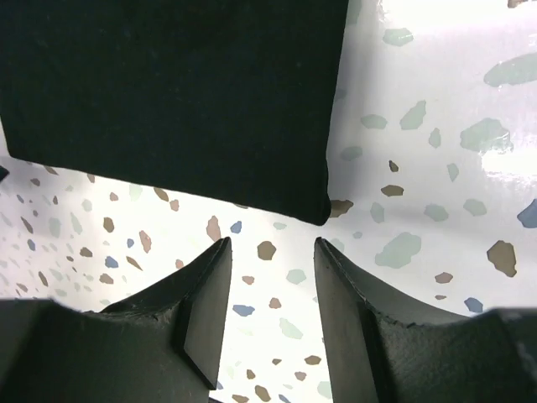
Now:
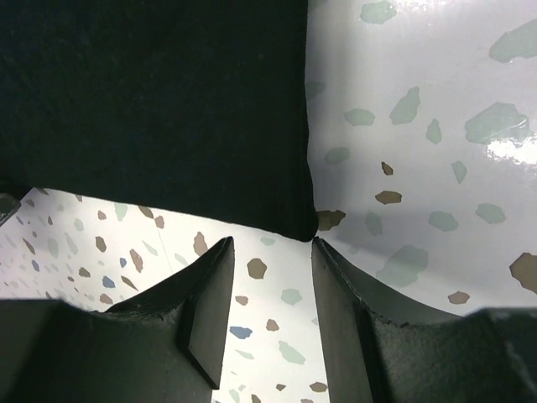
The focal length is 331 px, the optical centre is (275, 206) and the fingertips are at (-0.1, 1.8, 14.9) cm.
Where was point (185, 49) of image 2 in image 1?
[226, 51]
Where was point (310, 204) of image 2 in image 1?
[324, 194]
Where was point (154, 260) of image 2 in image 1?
[164, 241]
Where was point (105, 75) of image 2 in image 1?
[142, 67]
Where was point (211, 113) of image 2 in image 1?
[243, 109]
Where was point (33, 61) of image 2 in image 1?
[64, 46]
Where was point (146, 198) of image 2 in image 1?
[170, 181]
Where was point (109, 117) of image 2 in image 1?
[139, 105]
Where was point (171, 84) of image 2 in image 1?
[208, 80]
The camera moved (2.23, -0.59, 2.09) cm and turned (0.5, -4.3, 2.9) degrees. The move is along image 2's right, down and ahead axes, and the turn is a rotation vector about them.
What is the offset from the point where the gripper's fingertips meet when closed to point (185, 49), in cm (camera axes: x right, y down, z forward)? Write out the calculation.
Match in image 1: (226, 51)
Lens distortion: small
With the camera's turn undone = (226, 51) rotated by (-0.5, 4.3, -2.9) degrees = (244, 58)
Parallax in x = 244 − 185 = 59 px
Pixels from centre = 244 − 275 = -31 px
Depth = (focal length × move right − pixels from centre × move ahead) ÷ parallax = (331 × 2.23 − (-31) × 2.09) ÷ 59 = (738.13 − (-64.79)) ÷ 59 = 802.92 ÷ 59 = 13.6 cm
Right of the camera = (x − centre x) × depth ÷ focal length = (185 − 275) × 13.6 ÷ 331 = -3.7 cm
Down from the camera = (y − centre y) × depth ÷ focal length = (49 − 206) × 13.6 ÷ 331 = -6.5 cm
Offset = (right, down, depth) − fingertips = (-3.7, -6.5, 13.6) − (-0.1, 1.8, 14.9) = (-3.6, -8.3, -1.3) cm
Between the fingers? no
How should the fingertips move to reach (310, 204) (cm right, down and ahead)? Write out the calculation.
Match in image 1: (324, 194)
Lens distortion: small
With the camera's turn undone = (324, 194) rotated by (-0.5, 4.3, -2.9) degrees = (349, 194)
Parallax in x = 349 − 310 = 39 px
Pixels from centre = 349 − 275 = 74 px
Depth = (focal length × move right − pixels from centre × move ahead) ÷ parallax = (331 × 2.23 − 74 × 2.09) ÷ 39 = (738.13 − 154.66) ÷ 39 = 583.47 ÷ 39 = 15.0 cm
Right of the camera = (x − centre x) × depth ÷ focal length = (310 − 275) × 15.0 ÷ 331 = 1.6 cm
Down from the camera = (y − centre y) × depth ÷ focal length = (204 − 206) × 15.0 ÷ 331 = -0.1 cm
Offset = (right, down, depth) − fingertips = (1.6, -0.1, 15.0) − (-0.1, 1.8, 14.9) = (1.7, -1.9, 0.1) cm
Between the fingers? maybe
